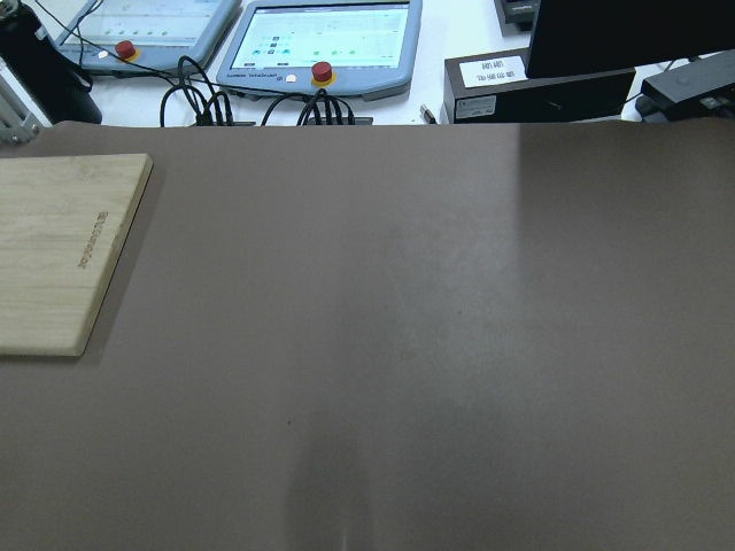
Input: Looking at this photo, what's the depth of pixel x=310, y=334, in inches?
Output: 18.7 inches
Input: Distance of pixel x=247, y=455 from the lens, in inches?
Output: 16.7 inches
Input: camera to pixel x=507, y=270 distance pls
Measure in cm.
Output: 48.7 centimetres
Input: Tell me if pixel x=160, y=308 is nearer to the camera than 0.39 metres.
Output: no
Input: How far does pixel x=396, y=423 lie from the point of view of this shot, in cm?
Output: 42.5 centimetres
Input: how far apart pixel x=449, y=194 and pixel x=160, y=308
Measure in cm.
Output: 30.5 centimetres
